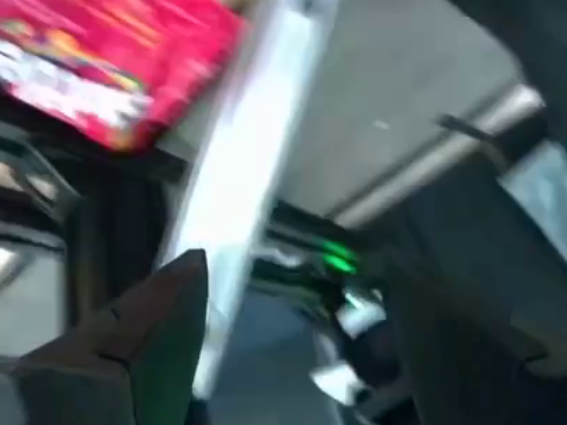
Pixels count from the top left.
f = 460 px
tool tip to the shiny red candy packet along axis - 0.063 meters
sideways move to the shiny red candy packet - Left by 0.062 meters
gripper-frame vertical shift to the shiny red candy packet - Up by 0.050 meters
